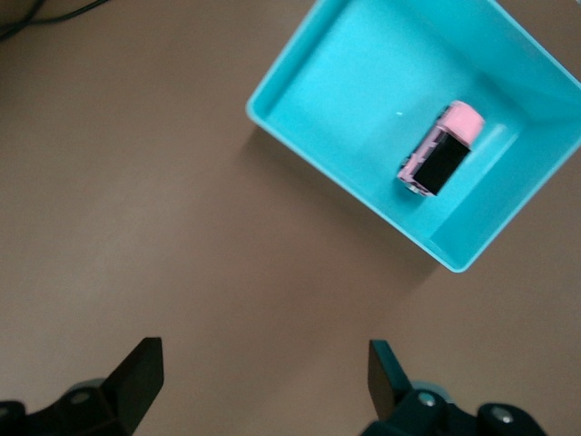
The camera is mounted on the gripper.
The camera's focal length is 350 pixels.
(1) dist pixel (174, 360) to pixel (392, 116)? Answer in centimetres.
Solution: 47.8 cm
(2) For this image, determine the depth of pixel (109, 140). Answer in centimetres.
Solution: 45.8 cm
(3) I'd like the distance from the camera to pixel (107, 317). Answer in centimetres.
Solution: 51.7 cm
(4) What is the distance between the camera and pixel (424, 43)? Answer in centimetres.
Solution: 44.2 cm
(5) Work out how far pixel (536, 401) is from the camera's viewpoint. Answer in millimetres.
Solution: 581 mm
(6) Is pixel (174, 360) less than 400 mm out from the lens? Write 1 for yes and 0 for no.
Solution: 0
